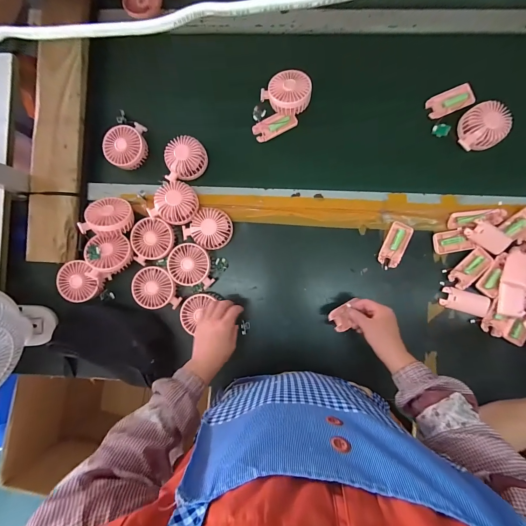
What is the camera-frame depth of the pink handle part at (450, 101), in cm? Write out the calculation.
Edges: (426, 109), (472, 89)
True size across the line of sight ≈ 10.6 cm
Size in the image = √((472 - 426)² + (109 - 89)²) = 50 px
Focal length ≈ 280 px
Distance = focal length · true size / size in the image = 280 · 10.6 / 50 = 59.4 cm
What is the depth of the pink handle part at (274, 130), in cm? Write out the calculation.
Edges: (255, 138), (296, 116)
True size across the line of sight ≈ 10.0 cm
Size in the image = √((296 - 255)² + (138 - 116)²) = 47 px
Distance = focal length · true size / size in the image = 280 · 10.0 / 47 = 59.6 cm
